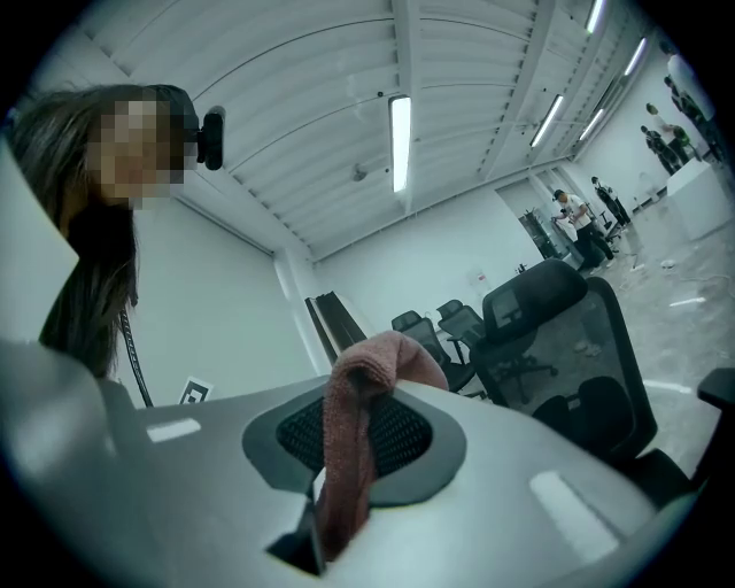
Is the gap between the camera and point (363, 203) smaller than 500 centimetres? yes
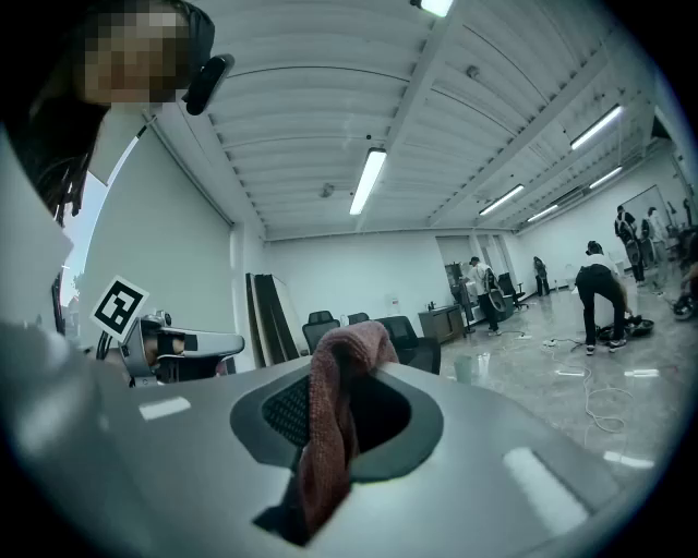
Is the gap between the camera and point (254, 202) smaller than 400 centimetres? yes
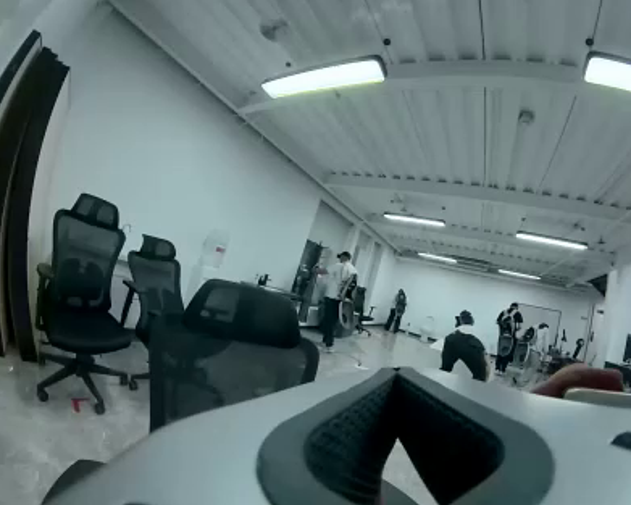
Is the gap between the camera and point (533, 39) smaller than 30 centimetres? no
